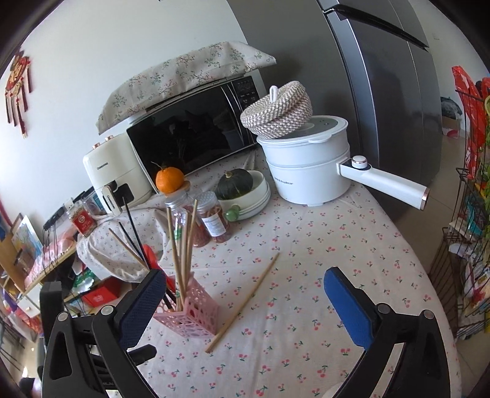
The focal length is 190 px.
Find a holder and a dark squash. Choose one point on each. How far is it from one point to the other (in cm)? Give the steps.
Holder: at (198, 319), depth: about 24.0 cm
Dark squash: at (237, 183), depth: about 47.9 cm
Offset across the image: about 24.0 cm
Depth offset = 47.9 - 24.0 = 23.9 cm
Total distance = sqrt(offset across the image^2 + depth offset^2) = sqrt(24.0^2 + 23.9^2) = 33.9 cm
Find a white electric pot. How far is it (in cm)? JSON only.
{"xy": [312, 166], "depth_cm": 37.4}
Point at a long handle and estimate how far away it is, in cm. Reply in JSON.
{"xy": [407, 191], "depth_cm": 23.6}
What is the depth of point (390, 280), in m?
0.231
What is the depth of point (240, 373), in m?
0.204
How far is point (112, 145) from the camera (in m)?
0.519
